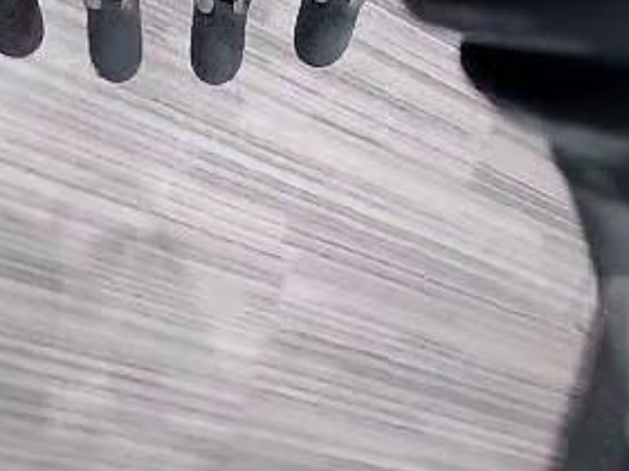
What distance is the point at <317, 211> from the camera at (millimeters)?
758 millimeters.
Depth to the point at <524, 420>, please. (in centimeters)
94 centimeters.
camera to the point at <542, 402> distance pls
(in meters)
0.95 meters.
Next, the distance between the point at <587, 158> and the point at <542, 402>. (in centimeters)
93 centimeters.
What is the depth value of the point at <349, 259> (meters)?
0.78 meters.
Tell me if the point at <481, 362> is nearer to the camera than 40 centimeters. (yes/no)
No.
